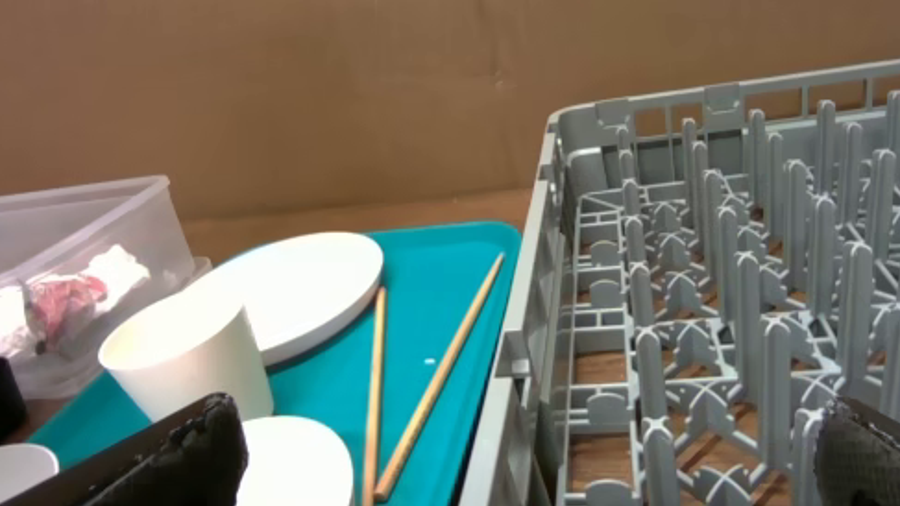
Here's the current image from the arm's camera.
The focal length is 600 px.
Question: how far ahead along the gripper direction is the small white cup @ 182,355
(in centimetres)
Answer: The small white cup @ 182,355: 17.9 centimetres.

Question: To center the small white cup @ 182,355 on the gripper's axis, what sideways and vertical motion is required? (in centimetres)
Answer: Move the gripper 18.2 centimetres left and 12.9 centimetres down.

